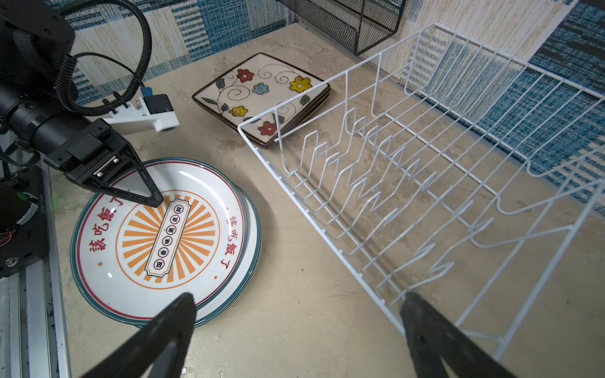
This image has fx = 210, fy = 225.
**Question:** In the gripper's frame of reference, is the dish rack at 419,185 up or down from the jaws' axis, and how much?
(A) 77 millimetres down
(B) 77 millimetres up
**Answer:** A

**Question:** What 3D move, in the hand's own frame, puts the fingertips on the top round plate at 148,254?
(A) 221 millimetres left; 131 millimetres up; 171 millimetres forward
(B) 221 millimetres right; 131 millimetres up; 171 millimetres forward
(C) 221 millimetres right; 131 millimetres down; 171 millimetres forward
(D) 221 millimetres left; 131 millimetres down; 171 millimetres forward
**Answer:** D

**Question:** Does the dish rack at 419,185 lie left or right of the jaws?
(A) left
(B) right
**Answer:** B

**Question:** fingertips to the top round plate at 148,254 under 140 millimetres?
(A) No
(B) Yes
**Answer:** A

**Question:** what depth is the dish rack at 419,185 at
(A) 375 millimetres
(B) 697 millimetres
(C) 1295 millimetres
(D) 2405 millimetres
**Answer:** A

